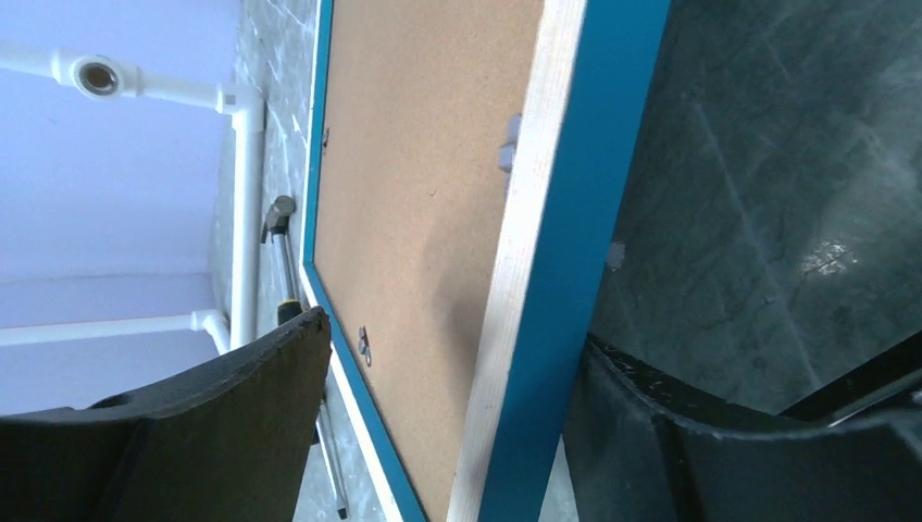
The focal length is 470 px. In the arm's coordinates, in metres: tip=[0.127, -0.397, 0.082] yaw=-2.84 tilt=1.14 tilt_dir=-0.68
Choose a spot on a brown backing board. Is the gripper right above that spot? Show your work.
Brown backing board: at (431, 59)
Going straight down, the gripper lands at: (461, 316)
Gap right in the image ≈ -0.045 m
Gap up in the image ≈ 0.103 m
Image right, in the arm's axes = (cos(yaw), sin(yaw)) = (cos(-2.84), sin(-2.84)) = (-0.955, -0.297)
Image up, in the arm's axes = (-sin(yaw), cos(yaw)) = (0.297, -0.955)
Move = gap right × image right + gap up × image up = -0.045 × (-0.955, -0.297) + 0.103 × (0.297, -0.955) = (0.074, -0.085) m
Goal = tip + move = (0.127, -0.397) + (0.074, -0.085) = (0.201, -0.482) m
Length of the move = √(0.074² + (-0.085)²) = 0.113 m
Lined up (within 0.02 m)? 0.113 ≥ 0.02, so no
